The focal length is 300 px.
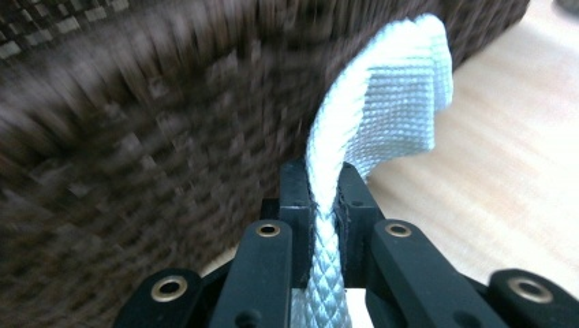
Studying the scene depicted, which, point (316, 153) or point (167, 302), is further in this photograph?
point (316, 153)

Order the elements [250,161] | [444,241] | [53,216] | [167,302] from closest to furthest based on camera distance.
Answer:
1. [167,302]
2. [53,216]
3. [250,161]
4. [444,241]

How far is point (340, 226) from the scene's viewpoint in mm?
83

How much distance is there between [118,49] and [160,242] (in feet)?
0.265

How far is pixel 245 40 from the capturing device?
0.086 m

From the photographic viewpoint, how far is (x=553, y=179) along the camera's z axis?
0.170 metres

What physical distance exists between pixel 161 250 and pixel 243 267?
0.271 ft

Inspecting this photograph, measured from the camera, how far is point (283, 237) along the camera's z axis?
0.070 m

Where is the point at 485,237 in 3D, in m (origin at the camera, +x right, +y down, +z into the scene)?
(0.103, 0.039, 0.155)

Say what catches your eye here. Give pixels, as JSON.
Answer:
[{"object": "white woven cloth", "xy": [389, 108]}]

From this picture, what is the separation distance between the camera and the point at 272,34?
91 mm

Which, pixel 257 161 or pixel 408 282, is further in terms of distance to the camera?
pixel 257 161

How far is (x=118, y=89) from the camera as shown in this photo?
0.073m

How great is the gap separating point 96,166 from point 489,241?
0.178 meters

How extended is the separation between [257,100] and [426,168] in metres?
0.123

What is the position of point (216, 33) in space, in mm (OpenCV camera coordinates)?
(-19, -35, 79)

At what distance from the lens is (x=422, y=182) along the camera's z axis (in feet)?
0.572

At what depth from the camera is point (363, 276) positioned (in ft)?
0.262
